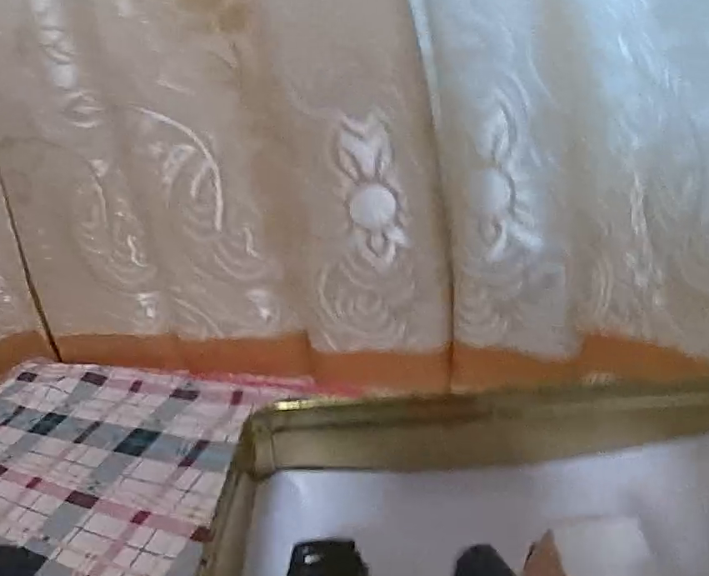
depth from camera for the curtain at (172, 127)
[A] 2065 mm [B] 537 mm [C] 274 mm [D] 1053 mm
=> C
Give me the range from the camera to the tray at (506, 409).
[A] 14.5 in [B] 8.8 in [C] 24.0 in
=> B
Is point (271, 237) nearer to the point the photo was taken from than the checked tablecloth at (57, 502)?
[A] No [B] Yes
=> A
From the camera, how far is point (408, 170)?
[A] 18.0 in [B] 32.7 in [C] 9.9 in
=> C
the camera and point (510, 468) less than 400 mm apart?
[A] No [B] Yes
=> B
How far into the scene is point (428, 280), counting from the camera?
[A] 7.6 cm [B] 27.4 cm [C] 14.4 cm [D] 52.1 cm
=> B
